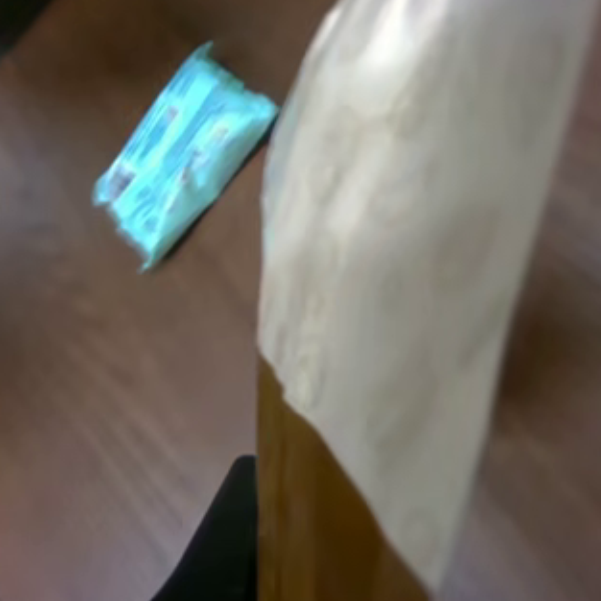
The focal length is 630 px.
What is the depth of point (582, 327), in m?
0.271
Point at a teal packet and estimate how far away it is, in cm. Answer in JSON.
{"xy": [204, 123], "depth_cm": 35.5}
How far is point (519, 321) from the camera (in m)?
0.283
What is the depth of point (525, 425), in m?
0.275
